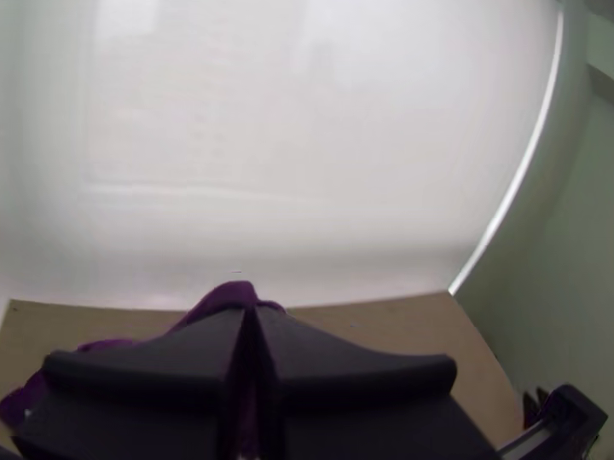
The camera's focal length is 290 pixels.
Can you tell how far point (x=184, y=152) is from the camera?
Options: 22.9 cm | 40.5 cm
40.5 cm
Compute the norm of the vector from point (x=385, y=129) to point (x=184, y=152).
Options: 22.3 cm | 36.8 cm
36.8 cm
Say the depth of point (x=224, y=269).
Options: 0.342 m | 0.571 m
0.571 m
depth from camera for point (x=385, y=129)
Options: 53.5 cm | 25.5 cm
53.5 cm
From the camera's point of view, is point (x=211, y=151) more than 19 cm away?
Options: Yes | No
Yes
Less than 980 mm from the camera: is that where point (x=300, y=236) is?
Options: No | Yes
Yes
